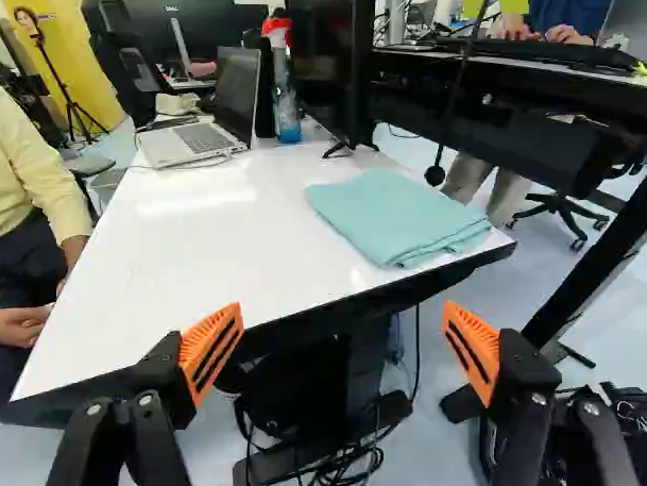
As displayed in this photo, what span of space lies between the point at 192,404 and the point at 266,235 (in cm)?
27.4

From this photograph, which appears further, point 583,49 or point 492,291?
point 492,291

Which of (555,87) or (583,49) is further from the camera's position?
(583,49)

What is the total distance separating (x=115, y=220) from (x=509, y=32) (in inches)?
39.34

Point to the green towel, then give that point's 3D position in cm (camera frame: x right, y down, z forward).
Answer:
(397, 216), at (11.8, -4.2, 39.9)

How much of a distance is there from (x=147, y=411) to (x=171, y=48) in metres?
2.422

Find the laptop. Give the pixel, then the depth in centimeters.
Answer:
[201, 141], 71.8 centimeters

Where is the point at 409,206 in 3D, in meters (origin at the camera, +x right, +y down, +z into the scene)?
(0.145, -0.061, 0.422)

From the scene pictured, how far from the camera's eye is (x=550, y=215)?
1.744m

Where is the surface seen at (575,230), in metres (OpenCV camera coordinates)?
(1.557, -0.080, 1.469)

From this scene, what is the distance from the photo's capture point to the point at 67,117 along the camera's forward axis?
3.253 meters

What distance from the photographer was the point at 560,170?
1.339ft

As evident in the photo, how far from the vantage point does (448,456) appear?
737 millimetres

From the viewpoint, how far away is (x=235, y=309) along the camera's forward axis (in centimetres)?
17.7

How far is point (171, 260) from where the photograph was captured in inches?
13.54

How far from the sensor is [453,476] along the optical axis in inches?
27.59

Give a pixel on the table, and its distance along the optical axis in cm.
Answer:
(211, 247), 36.6 cm

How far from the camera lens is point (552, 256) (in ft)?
4.667

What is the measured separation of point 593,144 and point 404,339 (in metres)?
0.884

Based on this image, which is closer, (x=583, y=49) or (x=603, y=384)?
(x=583, y=49)
